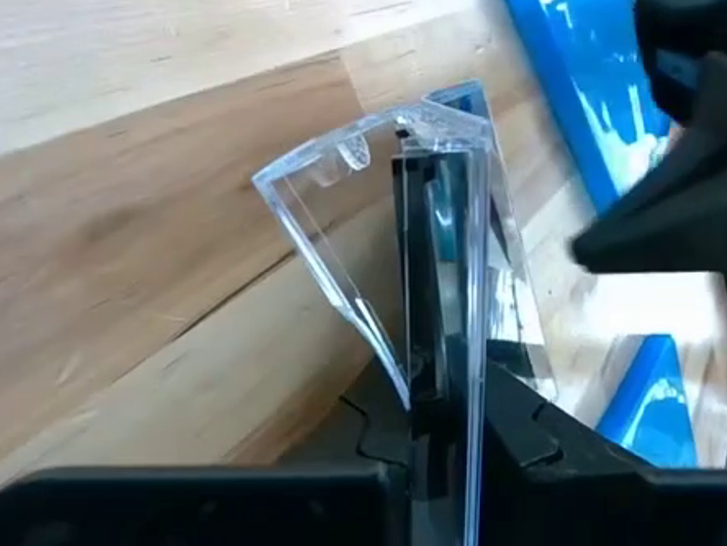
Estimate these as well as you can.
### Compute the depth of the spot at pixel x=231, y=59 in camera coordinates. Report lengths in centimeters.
approximately 11.6 cm

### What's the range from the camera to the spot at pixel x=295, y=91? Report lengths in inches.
approximately 5.0 in

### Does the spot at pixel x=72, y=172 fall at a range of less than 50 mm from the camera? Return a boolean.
false

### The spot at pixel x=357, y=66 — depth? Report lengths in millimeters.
approximately 142 mm

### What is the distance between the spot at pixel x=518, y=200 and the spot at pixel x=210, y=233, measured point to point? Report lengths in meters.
approximately 0.122 m

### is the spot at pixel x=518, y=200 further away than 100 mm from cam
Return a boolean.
true

